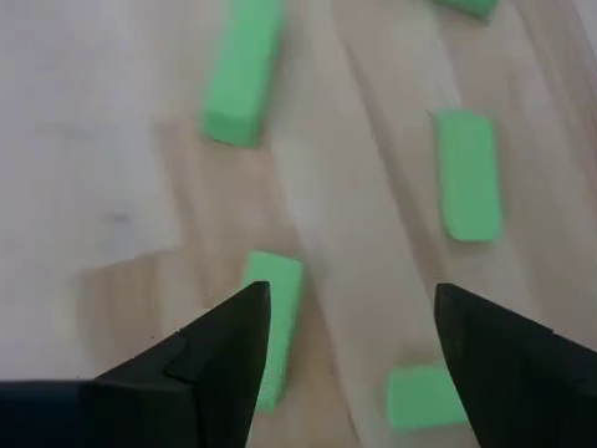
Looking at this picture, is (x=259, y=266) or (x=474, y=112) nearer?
(x=259, y=266)

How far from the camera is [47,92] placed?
155 mm

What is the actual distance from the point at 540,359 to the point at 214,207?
124 millimetres

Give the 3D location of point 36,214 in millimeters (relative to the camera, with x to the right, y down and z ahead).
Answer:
(-95, -3, 150)

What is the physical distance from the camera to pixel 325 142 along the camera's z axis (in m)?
0.169

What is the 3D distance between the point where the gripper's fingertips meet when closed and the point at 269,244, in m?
0.060

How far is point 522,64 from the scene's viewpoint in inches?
7.40

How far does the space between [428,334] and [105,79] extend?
0.165 meters

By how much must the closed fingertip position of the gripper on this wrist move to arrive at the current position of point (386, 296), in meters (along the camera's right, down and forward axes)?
(0.021, 0.010, 0.057)

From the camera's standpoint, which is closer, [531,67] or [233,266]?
[233,266]

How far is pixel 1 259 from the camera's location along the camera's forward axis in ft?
0.482

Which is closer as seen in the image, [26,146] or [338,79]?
[26,146]

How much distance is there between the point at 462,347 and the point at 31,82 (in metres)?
0.172

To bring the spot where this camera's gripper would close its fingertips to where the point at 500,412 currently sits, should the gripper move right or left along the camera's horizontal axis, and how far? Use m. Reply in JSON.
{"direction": "right", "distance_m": 0.023}

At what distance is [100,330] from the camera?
14.9cm

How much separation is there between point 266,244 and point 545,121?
0.145 meters

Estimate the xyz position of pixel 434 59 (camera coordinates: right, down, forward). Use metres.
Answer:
(0.062, -0.075, 0.181)

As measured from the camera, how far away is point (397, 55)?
17.8cm

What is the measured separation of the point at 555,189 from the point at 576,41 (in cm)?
7.8

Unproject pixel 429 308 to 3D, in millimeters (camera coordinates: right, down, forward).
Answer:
(56, 36, 169)

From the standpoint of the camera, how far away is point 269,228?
0.532 ft

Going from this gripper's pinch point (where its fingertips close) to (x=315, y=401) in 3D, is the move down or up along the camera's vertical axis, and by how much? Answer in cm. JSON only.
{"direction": "down", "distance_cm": 5.0}

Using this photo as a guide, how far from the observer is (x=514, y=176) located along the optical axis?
7.13 inches

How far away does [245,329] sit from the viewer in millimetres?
82

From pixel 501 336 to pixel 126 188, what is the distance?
0.448 feet
